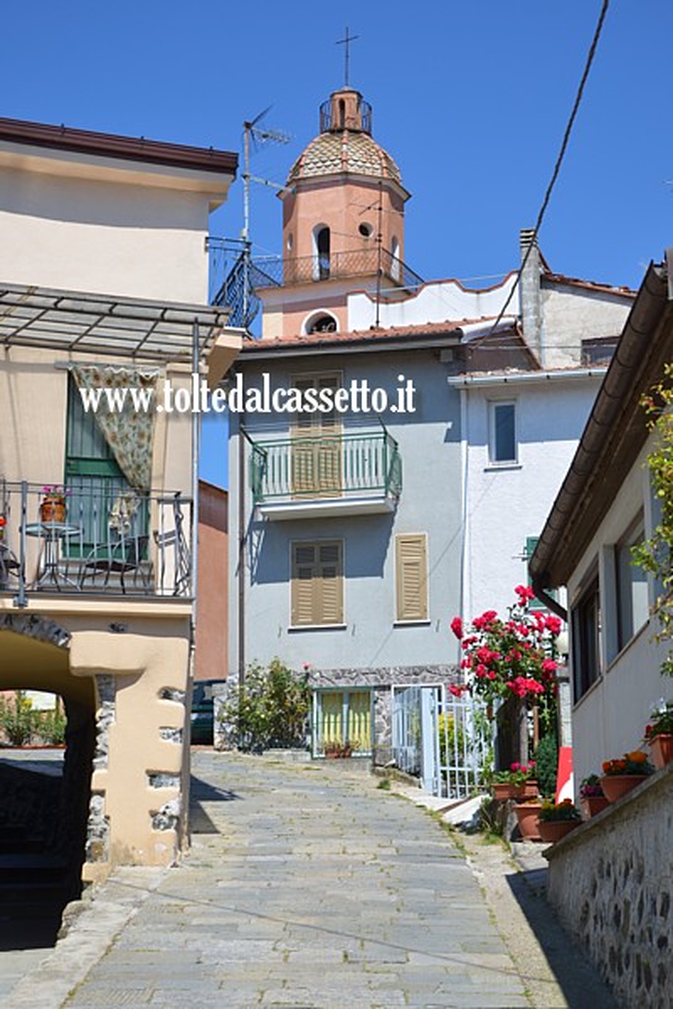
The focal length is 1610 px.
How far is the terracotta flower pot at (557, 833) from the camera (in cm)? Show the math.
Opposite edges: (538, 826), (579, 825)
Physical size ~ 34.4 cm
Size in the image = sqrt((579 - 538)**2 + (826 - 825)**2) = 41 px
Distance from the camera = focal length * physical size / size in the image = 1610 * 34.4 / 41 = 1350.8 cm
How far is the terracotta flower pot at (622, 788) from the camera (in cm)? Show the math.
Opposite edges: (600, 780), (646, 778)
Physical size ~ 28.7 cm
Size in the image = sqrt((646 - 600)**2 + (780 - 778)**2) = 46 px
Distance from the camera = focal length * physical size / size in the image = 1610 * 28.7 / 46 = 1004.5 cm
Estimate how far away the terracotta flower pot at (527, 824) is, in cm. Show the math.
Opposite edges: (528, 801), (528, 841)
Physical size ~ 41.0 cm
Size in the image = 841 - 801 = 40 px
Distance from the camera = focal length * physical size / size in the image = 1610 * 41.0 / 40 = 1650.2 cm
